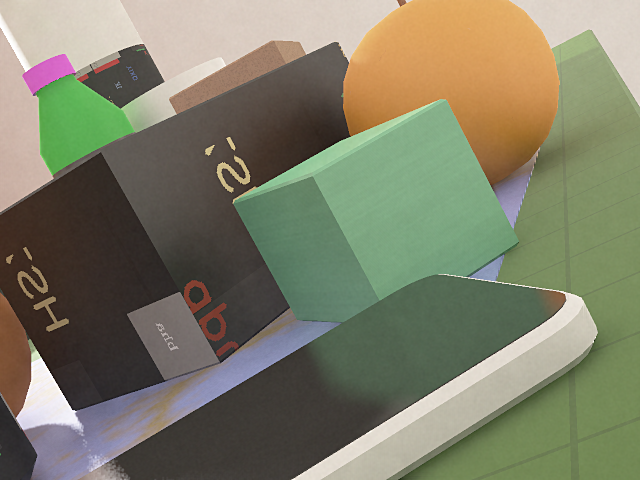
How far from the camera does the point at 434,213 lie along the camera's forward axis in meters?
0.225

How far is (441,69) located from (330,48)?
0.251ft

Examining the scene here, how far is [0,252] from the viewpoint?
316 mm

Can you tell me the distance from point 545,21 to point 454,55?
353.3cm

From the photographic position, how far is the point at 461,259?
22.7cm

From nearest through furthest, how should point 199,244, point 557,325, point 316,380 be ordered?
point 557,325
point 316,380
point 199,244

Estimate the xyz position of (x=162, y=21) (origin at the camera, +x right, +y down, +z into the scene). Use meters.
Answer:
(-0.641, -0.889, 3.987)

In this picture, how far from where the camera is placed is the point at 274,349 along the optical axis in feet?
0.860

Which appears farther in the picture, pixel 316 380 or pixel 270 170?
pixel 270 170

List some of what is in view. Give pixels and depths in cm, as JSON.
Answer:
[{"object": "block", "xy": [377, 216], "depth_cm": 22.0}]

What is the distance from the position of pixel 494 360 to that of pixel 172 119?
0.178 m

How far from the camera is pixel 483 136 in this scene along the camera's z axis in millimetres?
302

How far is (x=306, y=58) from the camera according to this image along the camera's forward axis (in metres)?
0.352

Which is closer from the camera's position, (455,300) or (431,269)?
(455,300)

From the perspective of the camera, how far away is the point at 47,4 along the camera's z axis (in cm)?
69.7

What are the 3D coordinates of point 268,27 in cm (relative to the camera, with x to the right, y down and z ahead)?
(-20.5, -84.5, 389.5)

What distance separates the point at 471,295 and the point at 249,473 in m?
0.055

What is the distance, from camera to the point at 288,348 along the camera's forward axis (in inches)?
10.02
